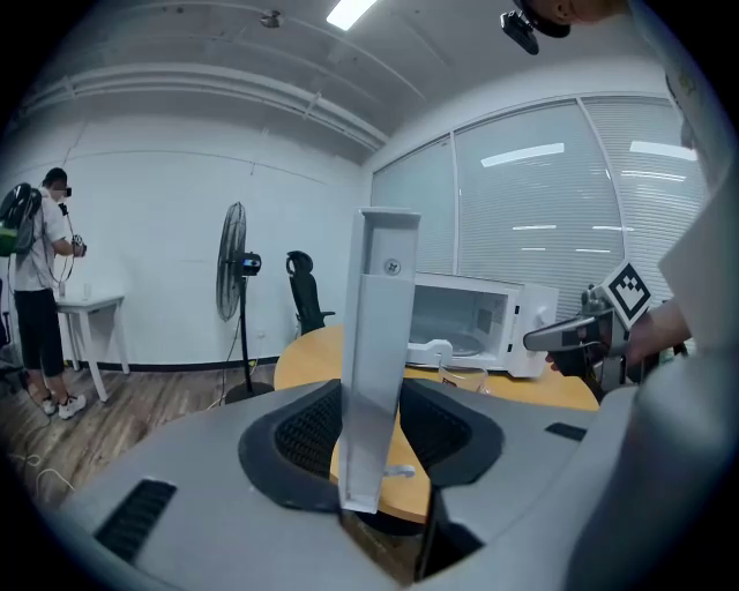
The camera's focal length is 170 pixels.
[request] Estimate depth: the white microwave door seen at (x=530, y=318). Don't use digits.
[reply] thirty-four centimetres
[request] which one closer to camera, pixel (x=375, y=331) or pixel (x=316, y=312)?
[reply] pixel (x=375, y=331)
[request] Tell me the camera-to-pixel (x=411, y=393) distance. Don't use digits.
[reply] nine centimetres
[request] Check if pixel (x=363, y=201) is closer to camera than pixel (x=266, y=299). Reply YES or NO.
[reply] NO
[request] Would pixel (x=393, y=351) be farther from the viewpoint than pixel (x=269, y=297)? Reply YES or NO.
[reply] NO
